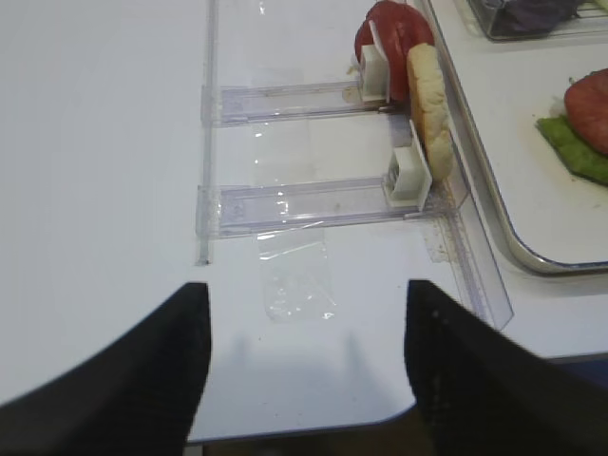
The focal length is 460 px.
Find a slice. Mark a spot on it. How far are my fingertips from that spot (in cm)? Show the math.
Where the fingertips would meet: pixel (309, 313), depth ~ 12.1 cm
Slice: pixel (425, 78), depth ~ 27.5 cm
Ahead = object depth - fingertip depth = 27.5 - 12.1 = 15.4 cm
Right of the fingertips ~ 7.0 cm
Down from the fingertips ~ -10.3 cm
Total distance = sqrt(ahead**2 + right**2 + down**2) = sqrt(15.4**2 + 7.0**2 + (-10.3)**2) = 19.8 cm
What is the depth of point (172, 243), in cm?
31.2
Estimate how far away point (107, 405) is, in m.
0.07
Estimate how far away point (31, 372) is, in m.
0.27
